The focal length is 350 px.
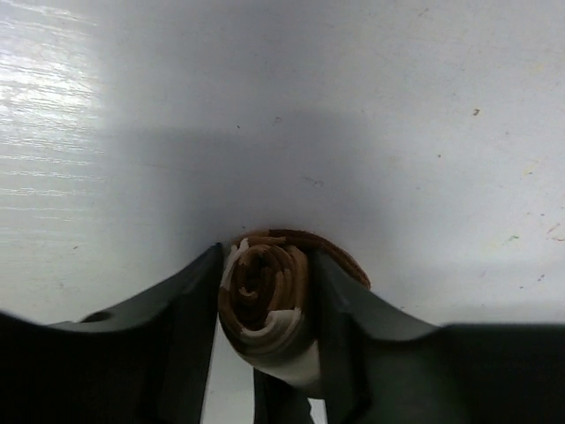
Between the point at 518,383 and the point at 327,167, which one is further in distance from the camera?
the point at 327,167

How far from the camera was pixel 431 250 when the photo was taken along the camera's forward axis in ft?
0.63

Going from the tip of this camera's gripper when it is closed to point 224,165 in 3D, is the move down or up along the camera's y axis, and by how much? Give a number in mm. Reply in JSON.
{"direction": "up", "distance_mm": 36}

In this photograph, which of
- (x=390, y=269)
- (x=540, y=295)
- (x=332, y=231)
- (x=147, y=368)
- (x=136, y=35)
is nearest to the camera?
(x=147, y=368)

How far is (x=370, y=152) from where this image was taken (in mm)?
143

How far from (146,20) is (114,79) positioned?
2.0 centimetres

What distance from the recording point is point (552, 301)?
0.897ft

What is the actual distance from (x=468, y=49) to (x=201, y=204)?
0.12 metres

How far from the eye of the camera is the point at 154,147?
0.12 m

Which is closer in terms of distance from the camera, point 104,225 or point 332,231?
point 104,225

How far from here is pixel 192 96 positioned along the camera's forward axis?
0.11 metres

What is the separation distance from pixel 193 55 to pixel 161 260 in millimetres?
83

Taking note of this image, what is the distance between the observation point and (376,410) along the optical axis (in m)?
0.06

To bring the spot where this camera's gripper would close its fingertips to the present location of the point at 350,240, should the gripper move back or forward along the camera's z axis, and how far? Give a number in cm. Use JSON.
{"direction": "forward", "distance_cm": 2.1}

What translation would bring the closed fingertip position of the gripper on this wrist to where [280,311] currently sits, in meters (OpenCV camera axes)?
(0.006, 0.016, -0.028)

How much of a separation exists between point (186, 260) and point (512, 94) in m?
0.16

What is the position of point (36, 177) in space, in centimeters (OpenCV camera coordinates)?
(-8.1, -1.2, 11.3)

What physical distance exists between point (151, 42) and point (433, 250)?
17.0 centimetres

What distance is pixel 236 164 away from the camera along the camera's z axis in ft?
0.43

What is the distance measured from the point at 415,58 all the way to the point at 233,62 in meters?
0.07

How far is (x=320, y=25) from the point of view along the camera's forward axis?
11.0cm

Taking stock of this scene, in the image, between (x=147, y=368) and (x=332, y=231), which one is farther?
(x=332, y=231)

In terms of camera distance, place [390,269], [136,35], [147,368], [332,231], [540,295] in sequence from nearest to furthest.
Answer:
[147,368] → [136,35] → [332,231] → [390,269] → [540,295]

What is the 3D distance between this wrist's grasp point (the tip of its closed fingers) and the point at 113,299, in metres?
0.07

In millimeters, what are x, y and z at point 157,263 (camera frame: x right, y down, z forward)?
(-53, 21, 147)

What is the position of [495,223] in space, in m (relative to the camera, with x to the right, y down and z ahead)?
(0.122, 0.005, 0.194)

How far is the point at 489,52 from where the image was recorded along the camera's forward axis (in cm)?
13.2
